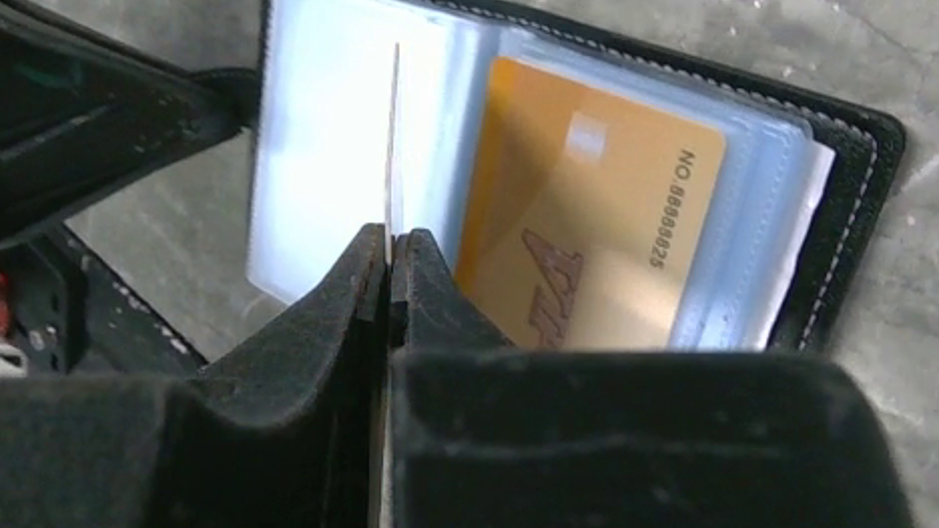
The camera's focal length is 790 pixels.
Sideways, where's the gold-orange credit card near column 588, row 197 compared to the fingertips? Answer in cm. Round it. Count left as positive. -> -4
